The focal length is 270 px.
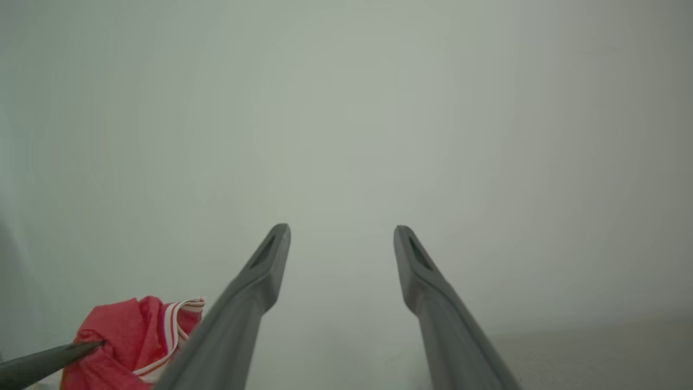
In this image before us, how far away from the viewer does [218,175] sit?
24.13 inches

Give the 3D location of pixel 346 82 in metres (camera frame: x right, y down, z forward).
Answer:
(0.011, -0.275, 0.544)

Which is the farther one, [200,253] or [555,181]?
[200,253]

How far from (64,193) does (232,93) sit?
1.796ft

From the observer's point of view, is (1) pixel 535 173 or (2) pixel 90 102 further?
(2) pixel 90 102

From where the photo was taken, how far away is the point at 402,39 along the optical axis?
51.5cm

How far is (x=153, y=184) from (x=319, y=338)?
0.554 m

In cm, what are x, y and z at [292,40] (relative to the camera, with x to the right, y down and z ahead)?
(-10.0, -36.1, 54.2)

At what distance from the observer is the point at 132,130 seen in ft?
2.040

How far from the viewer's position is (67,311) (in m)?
0.738

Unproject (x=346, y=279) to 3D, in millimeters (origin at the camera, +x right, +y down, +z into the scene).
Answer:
(13, 150, 614)

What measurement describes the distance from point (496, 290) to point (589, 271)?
20.0cm

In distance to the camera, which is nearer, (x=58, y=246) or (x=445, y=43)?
(x=445, y=43)

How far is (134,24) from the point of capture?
1.892 feet

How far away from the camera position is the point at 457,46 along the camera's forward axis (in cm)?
50.3

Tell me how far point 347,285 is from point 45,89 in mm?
910

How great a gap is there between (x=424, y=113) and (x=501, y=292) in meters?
0.426

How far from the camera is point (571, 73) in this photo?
1.584 ft

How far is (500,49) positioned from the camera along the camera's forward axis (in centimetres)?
49.4

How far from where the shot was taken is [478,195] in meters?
0.547

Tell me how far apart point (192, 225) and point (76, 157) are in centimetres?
35.9
